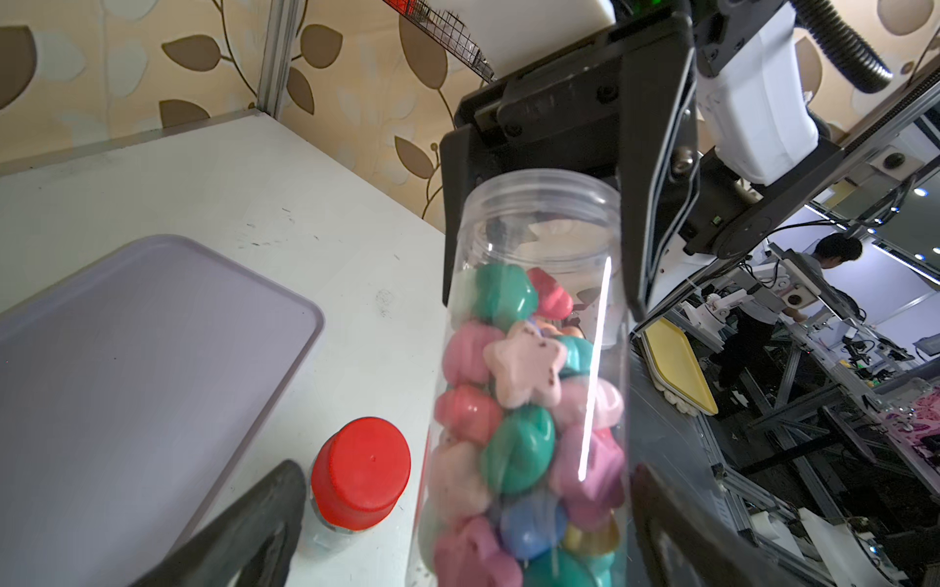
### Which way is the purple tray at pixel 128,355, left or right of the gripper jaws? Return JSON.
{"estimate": "left"}

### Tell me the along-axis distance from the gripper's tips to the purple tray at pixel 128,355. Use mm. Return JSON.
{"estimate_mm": 190}

